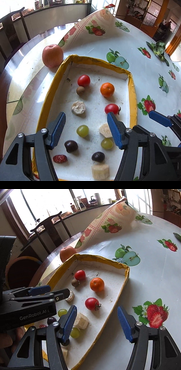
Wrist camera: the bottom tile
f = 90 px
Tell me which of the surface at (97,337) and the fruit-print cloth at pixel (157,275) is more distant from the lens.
I'd go with the fruit-print cloth at pixel (157,275).
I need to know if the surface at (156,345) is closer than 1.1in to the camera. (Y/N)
N.
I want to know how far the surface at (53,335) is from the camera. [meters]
That's 0.058m.
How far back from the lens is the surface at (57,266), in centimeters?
Looks like 41.5cm.
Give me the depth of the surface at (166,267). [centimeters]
I'd say 18.0cm.
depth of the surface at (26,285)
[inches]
I'd say 43.1in.
